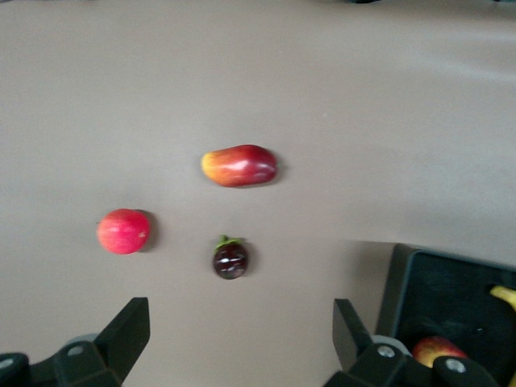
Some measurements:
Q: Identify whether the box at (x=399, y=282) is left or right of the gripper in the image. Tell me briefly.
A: The box at (x=399, y=282) lies to the gripper's right.
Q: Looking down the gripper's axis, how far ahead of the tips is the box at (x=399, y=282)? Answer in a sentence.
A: In the gripper's forward direction, the gap from the tips to the box at (x=399, y=282) measures 24.7 cm.
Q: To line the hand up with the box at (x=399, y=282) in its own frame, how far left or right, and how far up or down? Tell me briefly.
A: Go 19.6 cm right and 7.4 cm down.
